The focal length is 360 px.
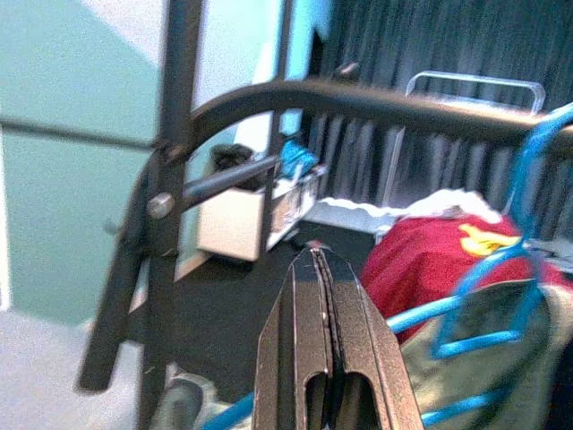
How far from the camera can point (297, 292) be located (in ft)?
0.273

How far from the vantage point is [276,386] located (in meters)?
0.068

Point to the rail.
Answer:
(358, 98)

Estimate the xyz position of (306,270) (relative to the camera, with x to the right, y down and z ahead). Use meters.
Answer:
(0.005, 0.016, 0.091)

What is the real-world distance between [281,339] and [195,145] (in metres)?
0.130

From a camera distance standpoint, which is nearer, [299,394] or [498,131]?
[299,394]

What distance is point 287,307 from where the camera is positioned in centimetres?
8.1

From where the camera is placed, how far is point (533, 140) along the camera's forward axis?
6.34 inches

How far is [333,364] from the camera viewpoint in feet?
0.227

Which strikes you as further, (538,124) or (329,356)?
(538,124)

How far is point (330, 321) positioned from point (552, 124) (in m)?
0.146

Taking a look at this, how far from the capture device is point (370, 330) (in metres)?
0.076

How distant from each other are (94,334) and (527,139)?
0.220m

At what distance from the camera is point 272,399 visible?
0.218 ft

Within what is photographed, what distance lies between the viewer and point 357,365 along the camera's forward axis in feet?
0.224

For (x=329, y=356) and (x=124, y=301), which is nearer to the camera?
(x=329, y=356)

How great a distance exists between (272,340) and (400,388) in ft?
0.087

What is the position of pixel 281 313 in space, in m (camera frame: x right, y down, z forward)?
(-0.001, 0.024, 0.082)
